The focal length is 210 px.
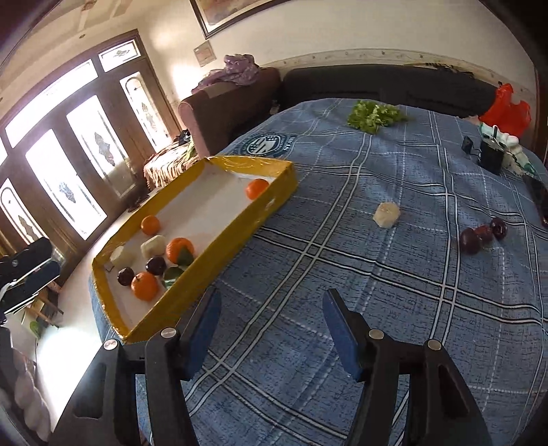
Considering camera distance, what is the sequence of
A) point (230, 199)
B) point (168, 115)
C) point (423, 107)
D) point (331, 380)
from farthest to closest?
point (168, 115), point (423, 107), point (230, 199), point (331, 380)

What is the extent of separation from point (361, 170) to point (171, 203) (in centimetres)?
34.7

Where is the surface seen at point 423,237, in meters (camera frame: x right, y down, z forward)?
(0.169, 0.001, 0.189)

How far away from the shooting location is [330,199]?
0.272m

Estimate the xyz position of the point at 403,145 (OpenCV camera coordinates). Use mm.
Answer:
(250, -172, 313)

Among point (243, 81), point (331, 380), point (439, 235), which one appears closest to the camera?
point (331, 380)

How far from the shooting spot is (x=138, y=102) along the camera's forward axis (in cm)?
219.0

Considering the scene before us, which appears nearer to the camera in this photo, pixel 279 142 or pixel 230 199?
pixel 230 199

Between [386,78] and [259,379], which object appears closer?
[259,379]

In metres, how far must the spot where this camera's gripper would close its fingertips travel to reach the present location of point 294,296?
0.070

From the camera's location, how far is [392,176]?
0.267 m

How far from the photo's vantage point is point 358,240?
0.706 feet

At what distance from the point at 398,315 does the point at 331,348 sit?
65 millimetres

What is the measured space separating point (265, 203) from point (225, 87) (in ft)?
4.594

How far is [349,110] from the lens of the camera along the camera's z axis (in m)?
0.495

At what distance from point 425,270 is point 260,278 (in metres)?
0.172

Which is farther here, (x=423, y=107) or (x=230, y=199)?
(x=423, y=107)

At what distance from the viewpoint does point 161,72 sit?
2126mm

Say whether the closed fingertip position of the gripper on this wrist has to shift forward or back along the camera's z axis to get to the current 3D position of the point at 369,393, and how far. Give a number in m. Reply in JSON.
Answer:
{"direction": "back", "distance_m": 0.084}

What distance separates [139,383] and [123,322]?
80 millimetres

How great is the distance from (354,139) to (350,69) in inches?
49.81

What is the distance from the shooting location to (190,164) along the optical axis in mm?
1614

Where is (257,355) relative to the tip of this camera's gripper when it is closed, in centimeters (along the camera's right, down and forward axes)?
(-1.3, 6.6, 3.2)

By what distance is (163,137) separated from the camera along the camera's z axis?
108.52 inches

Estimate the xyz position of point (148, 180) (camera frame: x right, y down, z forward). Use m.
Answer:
(-1.639, -0.752, 2.402)

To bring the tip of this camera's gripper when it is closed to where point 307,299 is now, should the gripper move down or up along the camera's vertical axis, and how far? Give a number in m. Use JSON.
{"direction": "down", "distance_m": 0.021}

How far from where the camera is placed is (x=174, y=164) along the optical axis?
1.780 meters
